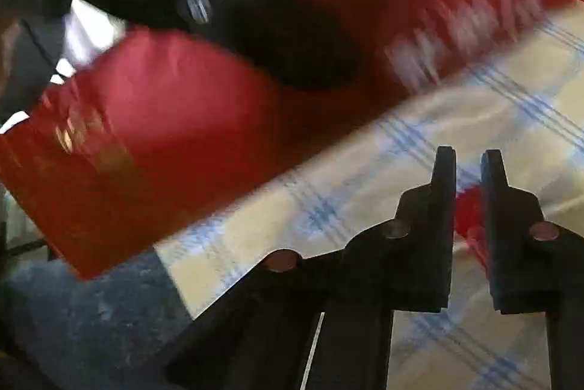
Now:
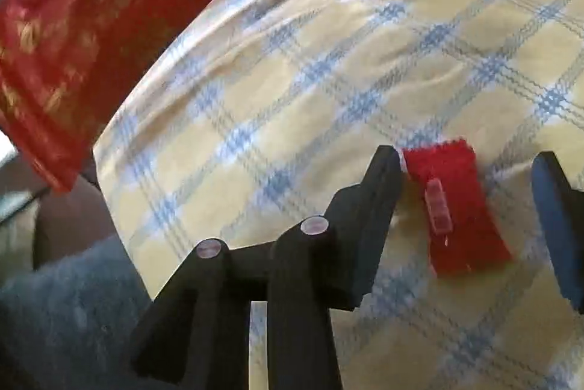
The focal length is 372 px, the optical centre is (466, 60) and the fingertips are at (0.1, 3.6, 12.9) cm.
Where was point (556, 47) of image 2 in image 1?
out of view
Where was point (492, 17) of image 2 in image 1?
[538, 54]
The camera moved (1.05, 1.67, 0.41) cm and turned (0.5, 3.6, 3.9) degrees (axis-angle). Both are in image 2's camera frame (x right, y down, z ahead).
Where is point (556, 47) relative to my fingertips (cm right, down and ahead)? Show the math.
Same point in image 1: out of view, so can't triangulate
Estimated depth ≈ 16.0 cm
Right of the camera = (x - centre x) · depth / focal length = (556 - 466) · 16.0 / 372 = 3.9 cm
Down from the camera = (y - centre y) · depth / focal length = (47 - 60) · 16.0 / 372 = -0.6 cm
From the fingertips = (right, down, depth) - fingertips = (3.9, -0.6, 16.0) - (0.1, 3.6, 12.9) = (3.8, -4.2, 3.1) cm
Between the fingers? no
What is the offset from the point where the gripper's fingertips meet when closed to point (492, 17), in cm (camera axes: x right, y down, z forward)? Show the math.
Same point in image 1: (538, 54)
Lens distortion: small
With the camera's turn undone = (538, 54) rotated by (-0.5, -3.6, -3.9) degrees = (514, 53)
Parallax in y = 53 - 17 = 36 px
Pixels from centre = 53 - 60 = -7 px
Depth = (focal length · move down - pixels from centre · move ahead) / parallax = (372 · 1.67 - (-7) · 0.41) / 36 = (621.24 - (-2.87)) / 36 = 624.11 / 36 = 17.3 cm
Right of the camera = (x - centre x) · depth / focal length = (492 - 466) · 17.3 / 372 = 1.2 cm
Down from the camera = (y - centre y) · depth / focal length = (17 - 60) · 17.3 / 372 = -2.0 cm
From the fingertips = (right, down, depth) - fingertips = (1.2, -2.0, 17.3) - (0.1, 3.6, 12.9) = (1.1, -5.6, 4.4) cm
Between the fingers? no
